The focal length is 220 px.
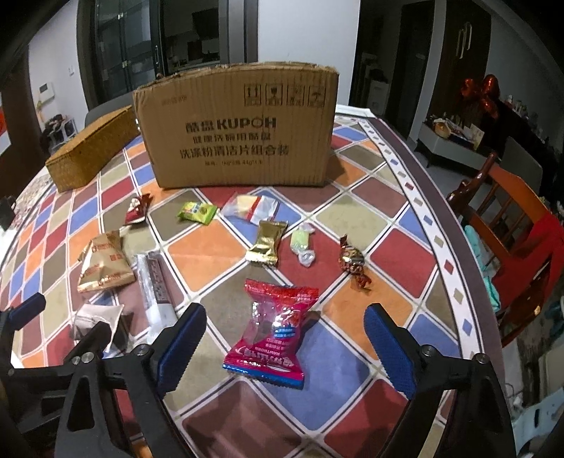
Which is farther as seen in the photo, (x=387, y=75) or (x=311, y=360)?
(x=387, y=75)

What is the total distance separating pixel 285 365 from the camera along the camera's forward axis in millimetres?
130

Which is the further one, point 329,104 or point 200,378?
point 329,104

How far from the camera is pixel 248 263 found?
0.662 feet

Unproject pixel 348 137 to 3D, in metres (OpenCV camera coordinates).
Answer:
(0.130, -0.214, 0.395)

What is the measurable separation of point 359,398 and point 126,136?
670mm

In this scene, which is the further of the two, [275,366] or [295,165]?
[295,165]

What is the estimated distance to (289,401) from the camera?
0.414ft

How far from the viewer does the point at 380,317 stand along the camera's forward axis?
3.60 inches

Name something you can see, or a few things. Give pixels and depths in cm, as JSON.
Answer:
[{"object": "cardboard box", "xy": [236, 129], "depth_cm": 20.8}]

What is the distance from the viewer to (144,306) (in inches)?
6.04

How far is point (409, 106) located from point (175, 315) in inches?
124.66

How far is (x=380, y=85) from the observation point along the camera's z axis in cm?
244.5

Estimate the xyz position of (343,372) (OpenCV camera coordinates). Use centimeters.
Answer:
(4.4, 9.8, 14.0)

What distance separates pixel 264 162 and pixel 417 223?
20.8 cm

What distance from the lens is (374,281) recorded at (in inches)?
7.53

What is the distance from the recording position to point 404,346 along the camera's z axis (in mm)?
69

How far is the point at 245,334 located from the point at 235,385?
41mm
